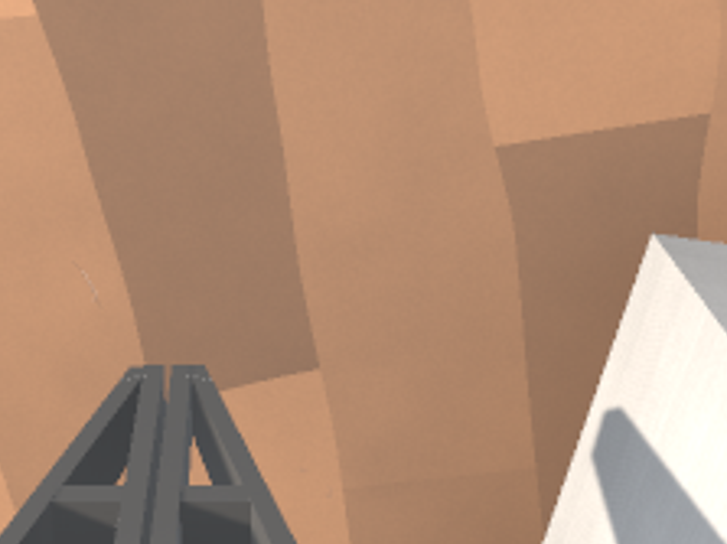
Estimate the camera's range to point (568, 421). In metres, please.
about 0.198 metres

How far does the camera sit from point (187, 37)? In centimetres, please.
about 15.6 centimetres

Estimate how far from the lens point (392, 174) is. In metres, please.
about 0.171 metres

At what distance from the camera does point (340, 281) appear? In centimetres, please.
about 18.0 centimetres

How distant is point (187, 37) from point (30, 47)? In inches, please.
about 0.9 inches

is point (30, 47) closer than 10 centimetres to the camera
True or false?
false

